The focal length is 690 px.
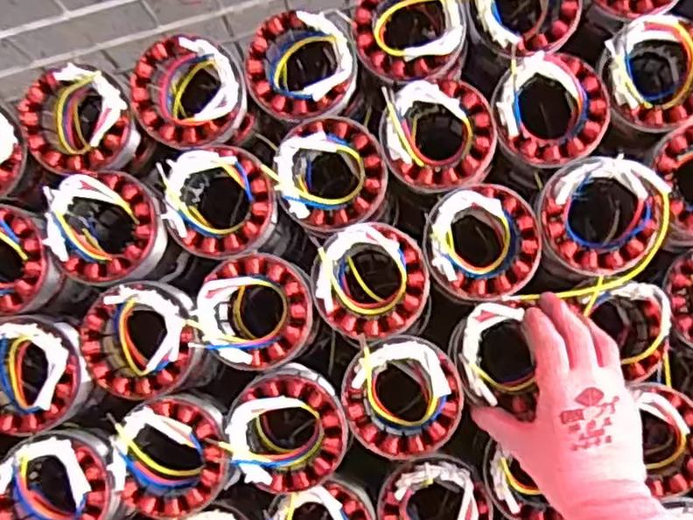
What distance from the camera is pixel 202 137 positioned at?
0.534 meters

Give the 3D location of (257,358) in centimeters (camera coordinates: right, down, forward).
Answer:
(-6.6, 7.4, 51.3)

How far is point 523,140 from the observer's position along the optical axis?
0.528 m

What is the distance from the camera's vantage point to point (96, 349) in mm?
512

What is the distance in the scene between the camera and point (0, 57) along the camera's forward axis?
101.7 centimetres

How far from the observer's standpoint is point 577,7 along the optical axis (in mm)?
532

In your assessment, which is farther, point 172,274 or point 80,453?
point 172,274

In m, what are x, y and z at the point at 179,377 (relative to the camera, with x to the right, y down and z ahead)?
(-0.124, 0.088, 0.511)

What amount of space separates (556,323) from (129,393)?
318 mm

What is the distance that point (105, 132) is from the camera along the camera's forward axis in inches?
20.71

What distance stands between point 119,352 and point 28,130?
7.29 inches

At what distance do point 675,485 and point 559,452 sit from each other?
158 millimetres

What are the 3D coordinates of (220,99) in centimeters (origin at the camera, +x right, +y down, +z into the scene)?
(-9.5, -12.1, 51.7)

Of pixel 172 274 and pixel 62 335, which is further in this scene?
pixel 172 274

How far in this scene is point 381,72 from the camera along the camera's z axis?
53.2 centimetres

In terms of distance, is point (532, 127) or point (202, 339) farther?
point (532, 127)

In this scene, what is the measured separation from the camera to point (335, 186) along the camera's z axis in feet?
2.056

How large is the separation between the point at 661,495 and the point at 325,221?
33.5 centimetres

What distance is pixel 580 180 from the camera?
0.506 m

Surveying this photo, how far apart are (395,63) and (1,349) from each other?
0.371m

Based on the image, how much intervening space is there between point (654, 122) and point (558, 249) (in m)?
0.127
